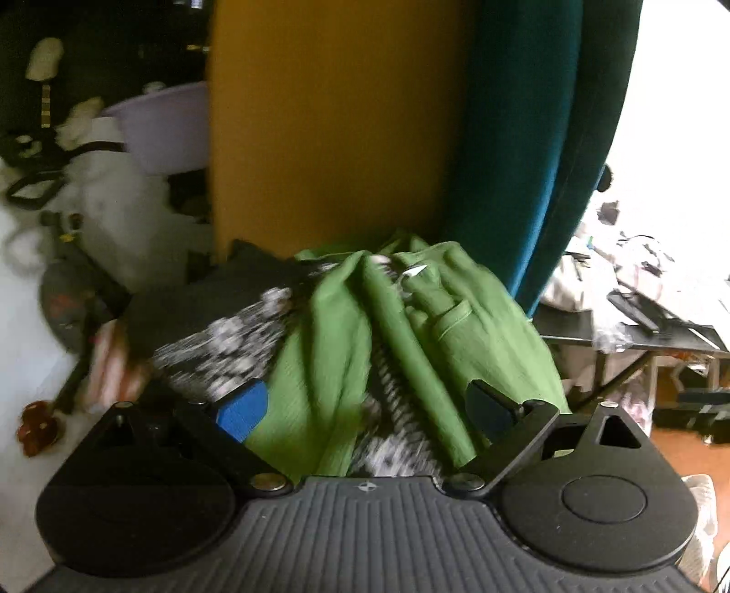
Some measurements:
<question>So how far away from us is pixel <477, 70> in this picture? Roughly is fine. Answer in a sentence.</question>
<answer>Along the camera's viewing axis, pixel <477, 70> is 242 millimetres out.</answer>
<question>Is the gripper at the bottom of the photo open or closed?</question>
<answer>The gripper is open.</answer>
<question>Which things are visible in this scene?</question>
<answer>Visible are green fabric, black-and-white patterned fabric, orange and teal hanging panels, a purple tub, a cluttered table and a black gripper.</answer>
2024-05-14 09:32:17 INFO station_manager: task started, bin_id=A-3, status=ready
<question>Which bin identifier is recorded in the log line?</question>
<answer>Bin A-3</answer>
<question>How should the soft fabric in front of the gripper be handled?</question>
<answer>Pinch a fold gently and lift slowly.</answer>
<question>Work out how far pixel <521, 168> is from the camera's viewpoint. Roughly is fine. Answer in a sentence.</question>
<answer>From the viewpoint of this photo, pixel <521, 168> is 264 millimetres away.</answer>
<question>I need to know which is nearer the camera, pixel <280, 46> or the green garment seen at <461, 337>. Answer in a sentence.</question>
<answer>Between the green garment seen at <461, 337> and pixel <280, 46>, the nearer to the camera turns out to be the green garment seen at <461, 337>.</answer>
